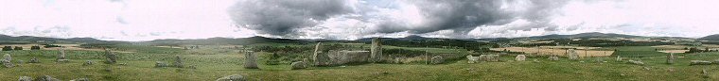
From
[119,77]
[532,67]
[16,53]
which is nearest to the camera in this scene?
[119,77]

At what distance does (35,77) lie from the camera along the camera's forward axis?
30.1m

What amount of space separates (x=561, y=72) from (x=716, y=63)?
1510cm

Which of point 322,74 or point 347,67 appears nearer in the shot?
point 322,74

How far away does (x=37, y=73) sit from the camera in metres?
32.8

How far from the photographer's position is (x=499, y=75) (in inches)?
1394

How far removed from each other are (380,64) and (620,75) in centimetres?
1825

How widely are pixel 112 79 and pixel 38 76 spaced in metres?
3.67

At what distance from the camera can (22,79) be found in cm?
2756

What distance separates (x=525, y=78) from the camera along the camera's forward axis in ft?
113

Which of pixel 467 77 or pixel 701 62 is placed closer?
pixel 467 77

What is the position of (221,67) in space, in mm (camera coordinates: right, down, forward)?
(-10587, 2074, 43938)

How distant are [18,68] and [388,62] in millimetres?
27418

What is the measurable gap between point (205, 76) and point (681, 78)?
28726 millimetres

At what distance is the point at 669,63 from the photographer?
46.6m

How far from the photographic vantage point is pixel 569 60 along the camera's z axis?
4894 centimetres

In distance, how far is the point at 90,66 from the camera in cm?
3841

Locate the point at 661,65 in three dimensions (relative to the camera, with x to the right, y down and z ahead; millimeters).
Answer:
(23645, 1961, 44688)

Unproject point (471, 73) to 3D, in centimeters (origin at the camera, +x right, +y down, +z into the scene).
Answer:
(716, 214, 3647)

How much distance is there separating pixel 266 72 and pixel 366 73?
6.75 meters

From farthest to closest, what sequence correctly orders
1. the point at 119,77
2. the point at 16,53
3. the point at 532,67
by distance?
the point at 16,53, the point at 532,67, the point at 119,77

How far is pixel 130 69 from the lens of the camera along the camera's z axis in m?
36.9

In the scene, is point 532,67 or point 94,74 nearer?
point 94,74
